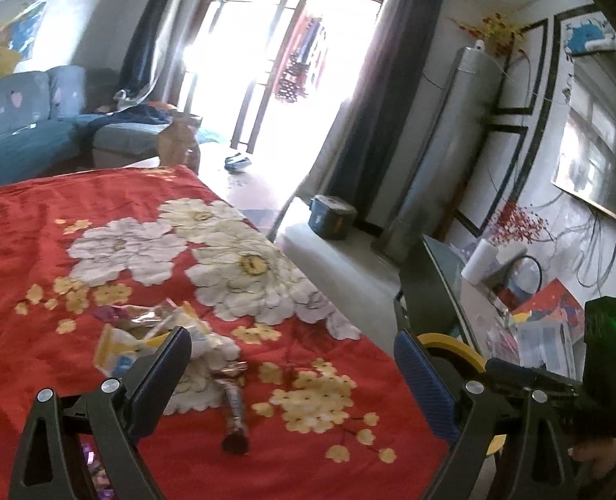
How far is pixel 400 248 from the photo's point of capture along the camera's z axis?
1906 millimetres

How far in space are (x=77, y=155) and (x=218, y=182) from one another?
1.395 m

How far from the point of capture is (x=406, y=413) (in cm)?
21.7

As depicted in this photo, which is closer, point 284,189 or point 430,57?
point 284,189

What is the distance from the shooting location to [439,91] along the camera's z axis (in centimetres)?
157.4

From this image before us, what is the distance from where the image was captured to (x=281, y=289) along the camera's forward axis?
1.065 ft

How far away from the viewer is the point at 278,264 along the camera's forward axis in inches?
14.50

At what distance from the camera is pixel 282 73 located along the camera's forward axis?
244.2cm

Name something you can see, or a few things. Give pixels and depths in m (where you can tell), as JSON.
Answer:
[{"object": "long dark candy wrapper", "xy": [233, 411], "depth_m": 0.165}, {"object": "blue sofa", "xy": [13, 118]}]

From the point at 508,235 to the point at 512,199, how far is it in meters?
0.427

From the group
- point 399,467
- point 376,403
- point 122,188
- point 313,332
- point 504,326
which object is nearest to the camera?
point 399,467

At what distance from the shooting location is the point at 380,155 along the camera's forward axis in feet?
6.294

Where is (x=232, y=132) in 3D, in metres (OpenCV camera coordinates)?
(-0.709, -1.132, 2.280)

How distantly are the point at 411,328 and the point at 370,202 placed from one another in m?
1.279

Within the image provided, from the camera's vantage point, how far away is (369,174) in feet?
6.516

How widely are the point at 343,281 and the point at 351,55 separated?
225.8 centimetres

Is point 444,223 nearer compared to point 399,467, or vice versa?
point 399,467

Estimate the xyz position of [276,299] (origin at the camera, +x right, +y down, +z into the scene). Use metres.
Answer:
(-0.036, 0.058, 0.306)
